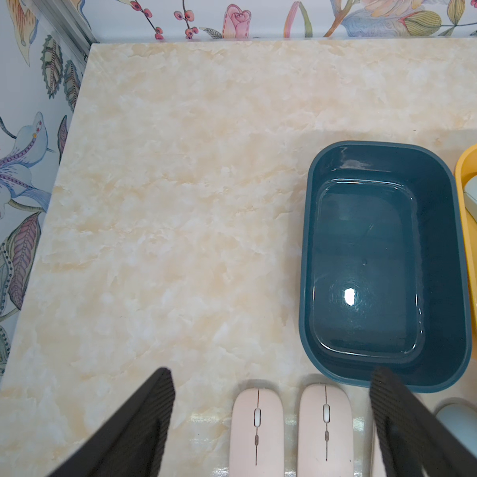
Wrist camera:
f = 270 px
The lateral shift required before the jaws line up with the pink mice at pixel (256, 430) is 2 cm left.
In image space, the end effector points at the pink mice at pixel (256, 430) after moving down.
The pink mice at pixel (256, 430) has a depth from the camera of 27 cm.
